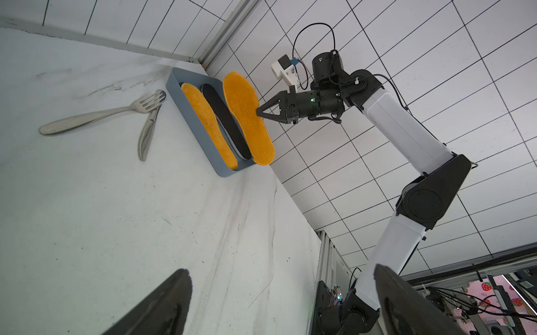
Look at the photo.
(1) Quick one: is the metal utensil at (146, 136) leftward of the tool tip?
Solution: Yes
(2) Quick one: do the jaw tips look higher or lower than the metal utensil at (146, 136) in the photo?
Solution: Lower
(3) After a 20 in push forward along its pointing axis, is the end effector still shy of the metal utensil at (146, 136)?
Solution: No
